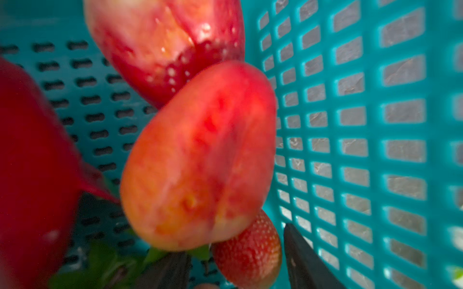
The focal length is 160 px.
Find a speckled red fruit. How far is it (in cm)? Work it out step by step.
Pixel: (163, 45)
Edge pixels: (103, 54), (244, 54)
Span in the image = 244 - 103 = 141 px
Real span ≈ 5.3 cm
Distance = focal length · real span / span in the image = 160 · 5.3 / 141 = 6.0 cm
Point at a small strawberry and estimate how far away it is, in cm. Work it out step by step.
Pixel: (248, 252)
Edge pixels: (225, 277), (279, 238)
Span in the image = √((279 - 225)² + (277 - 238)²) = 67 px
Real span ≈ 3.2 cm
Distance = focal length · real span / span in the image = 160 · 3.2 / 67 = 7.6 cm
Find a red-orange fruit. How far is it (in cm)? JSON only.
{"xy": [200, 154], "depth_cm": 4.9}
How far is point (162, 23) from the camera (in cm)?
5.2
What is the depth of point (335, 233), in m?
0.074
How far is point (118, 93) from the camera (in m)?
0.094
